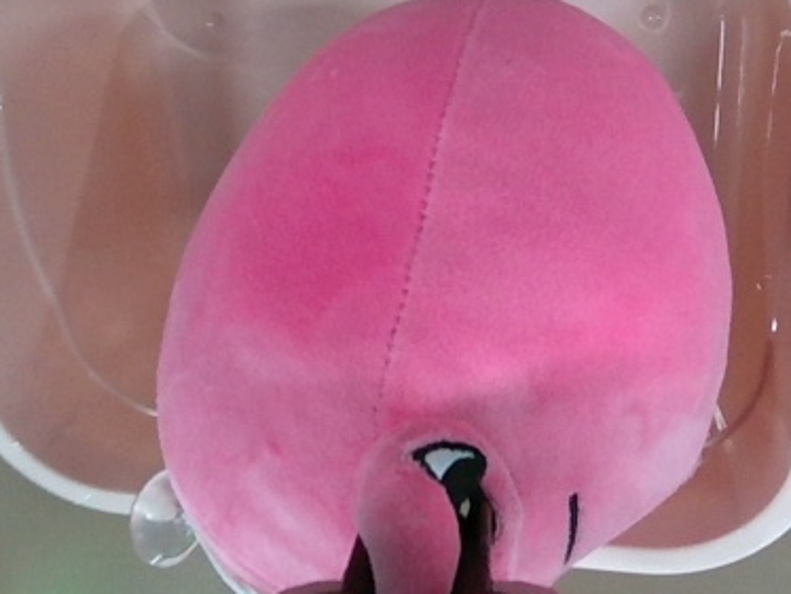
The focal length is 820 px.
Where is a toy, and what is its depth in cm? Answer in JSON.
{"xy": [455, 280], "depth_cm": 16.2}
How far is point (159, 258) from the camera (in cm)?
41.3
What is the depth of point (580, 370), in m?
0.172
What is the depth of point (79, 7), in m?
0.344
